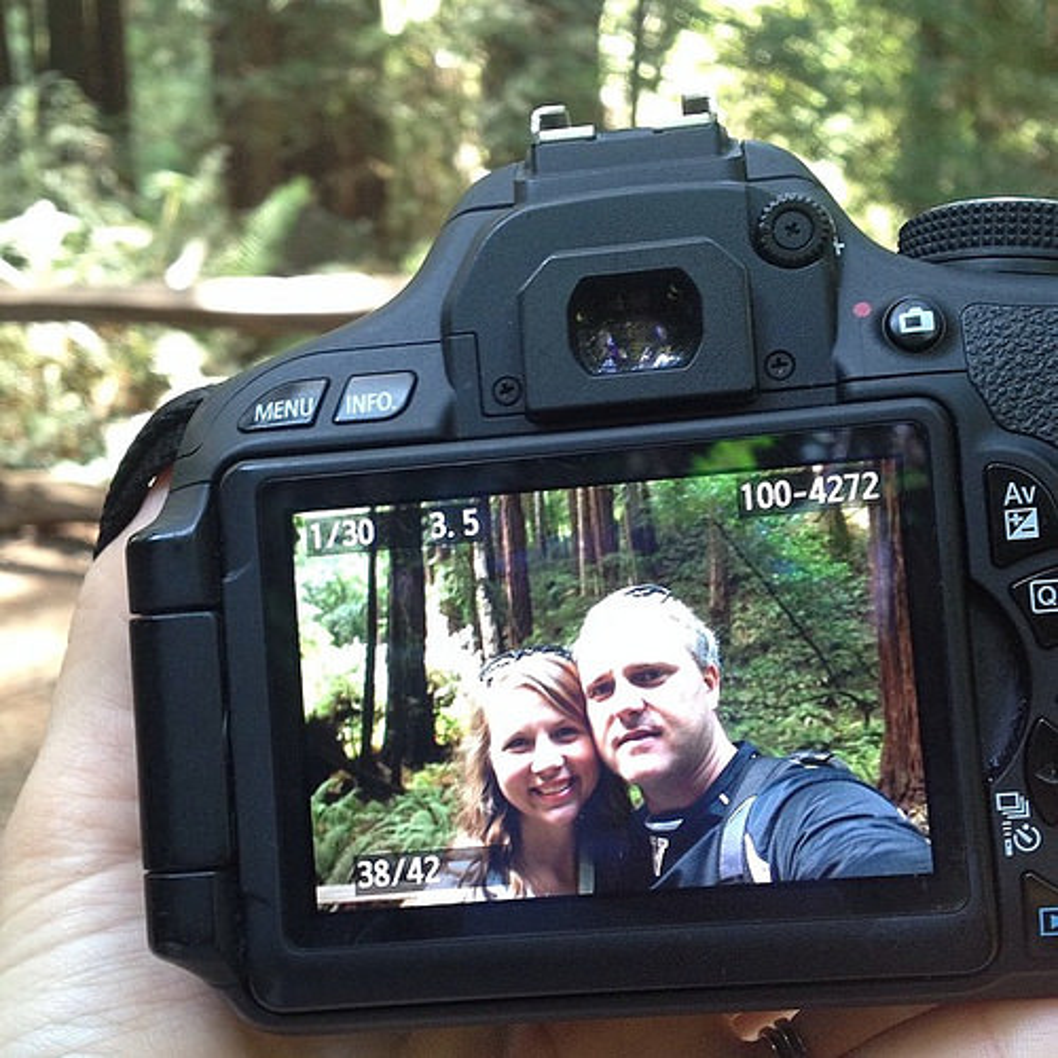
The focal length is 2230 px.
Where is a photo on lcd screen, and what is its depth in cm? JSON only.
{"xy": [612, 695], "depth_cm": 22.8}
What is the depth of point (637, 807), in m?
0.23
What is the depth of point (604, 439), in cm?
22.9
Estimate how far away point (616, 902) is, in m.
0.23
